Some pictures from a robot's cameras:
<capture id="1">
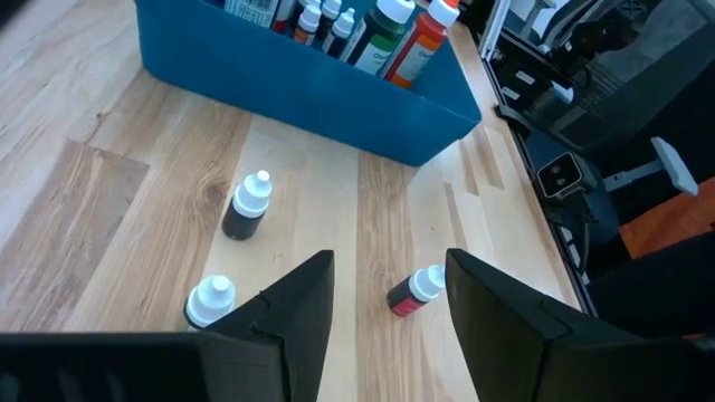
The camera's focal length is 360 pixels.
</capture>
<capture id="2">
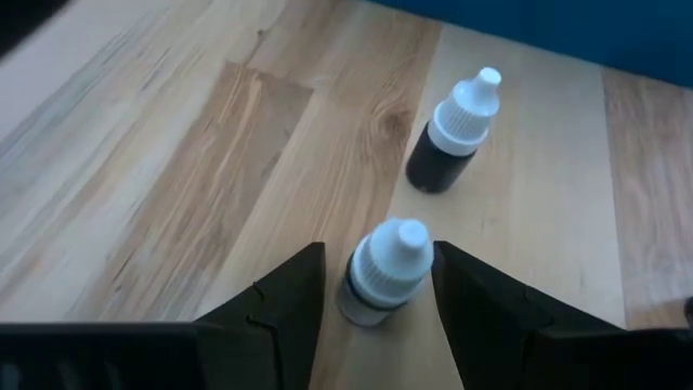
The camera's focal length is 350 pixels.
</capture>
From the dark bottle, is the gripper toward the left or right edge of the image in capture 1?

right

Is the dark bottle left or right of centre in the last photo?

right

